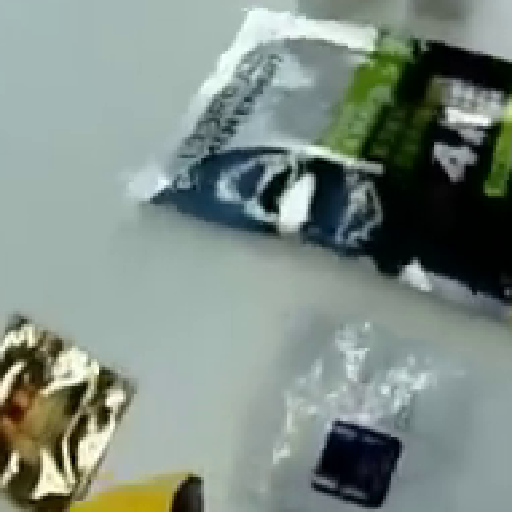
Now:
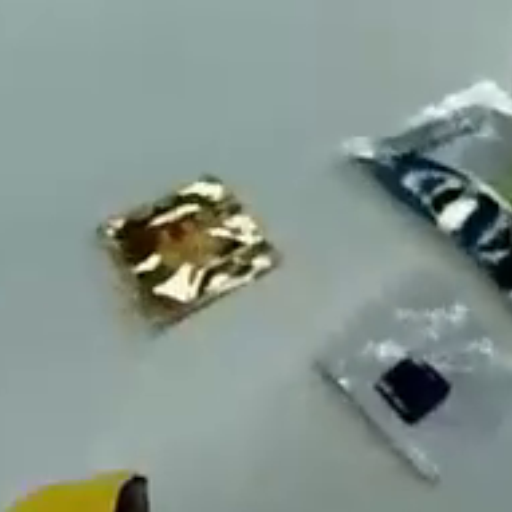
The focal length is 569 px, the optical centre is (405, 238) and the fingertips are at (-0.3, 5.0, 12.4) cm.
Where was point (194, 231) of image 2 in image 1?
[30, 400]
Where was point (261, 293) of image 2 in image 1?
[133, 436]
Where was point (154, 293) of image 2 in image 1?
[35, 501]
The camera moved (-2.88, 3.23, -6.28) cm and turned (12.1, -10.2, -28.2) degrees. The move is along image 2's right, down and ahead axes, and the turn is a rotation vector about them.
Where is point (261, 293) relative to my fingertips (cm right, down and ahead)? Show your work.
In image 1: (133, 436)
Lens distortion: significant, but it mostly cancels in the depth
Corrected for the turn = (133, 436) rotated by (-12.1, 10.2, 28.2) degrees = (144, 422)
Disparity in y = 422 - 293 = 129 px
Pixels from centre = 422 - 238 = 184 px
Depth = (focal length * move down - pixels from centre * move ahead) / disparity = (569 * 3.23 - 184 * (-6.28)) / 129 = (1837.87 - (-1155.52)) / 129 = 2993.39 / 129 = 23.2 cm
Right of the camera = (x - centre x) * depth / focal length = (261 - 405) * 23.2 / 569 = -5.9 cm
Down from the camera = (y - centre y) * depth / focal length = (293 - 238) * 23.2 / 569 = 2.2 cm
From the fingertips = (right, down, depth) - fingertips = (-5.9, 2.2, 23.2) - (-0.3, 5.0, 12.4) = (-5.6, -2.8, 10.8) cm
Between the fingers? no
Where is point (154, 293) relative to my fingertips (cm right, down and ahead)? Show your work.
In image 1: (35, 501)
Lens distortion: significant, but it mostly cancels in the depth
Corrected for the turn = (35, 501) rotated by (-12.1, 10.2, 28.2) degrees = (36, 430)
Disparity in y = 430 - 293 = 137 px
Pixels from centre = 430 - 238 = 192 px
Depth = (focal length * move down - pixels from centre * move ahead) / disparity = (569 * 3.23 - 192 * (-6.28)) / 137 = (1837.87 - (-1205.76)) / 137 = 3043.63 / 137 = 22.2 cm
Right of the camera ~ -10.6 cm
Down from the camera ~ 2.3 cm
From the fingertips = (right, down, depth) - fingertips = (-10.6, 2.3, 22.2) - (-0.3, 5.0, 12.4) = (-10.3, -2.7, 9.8) cm
Between the fingers? no
